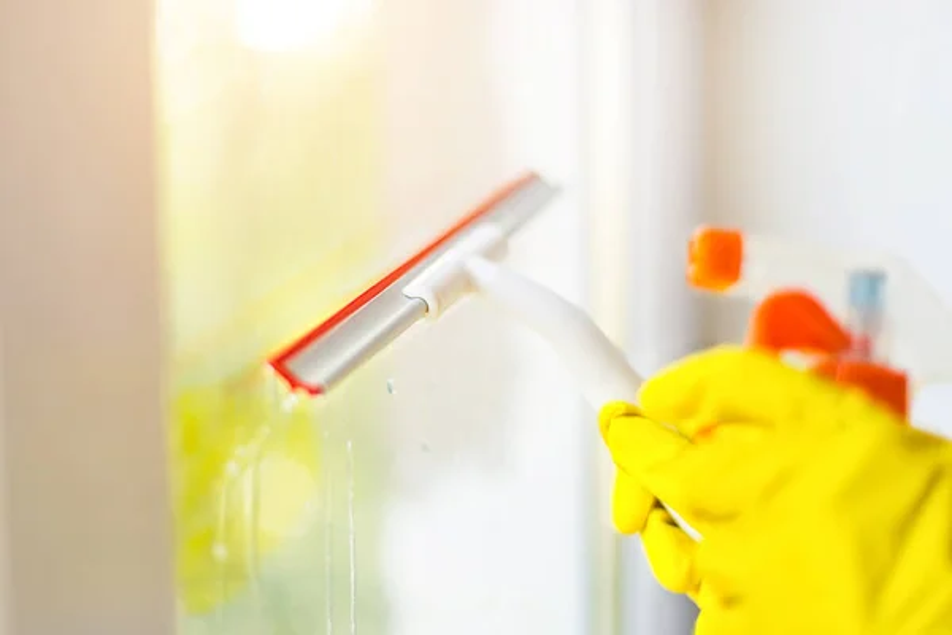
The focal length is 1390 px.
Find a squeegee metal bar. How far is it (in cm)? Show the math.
Pixel: (391, 300)
Endpoints: (289, 383), (543, 180)
Size in pixels = √((543 − 289)² + (383 − 180)²) = 325 px
Actual size ≈ 20.0 cm
Depth = focal length × actual size / size in pixels = 1390 × 20.0 / 325 = 85.5 cm
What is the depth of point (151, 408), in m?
1.019
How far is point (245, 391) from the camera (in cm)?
117.2
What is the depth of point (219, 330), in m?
1.134
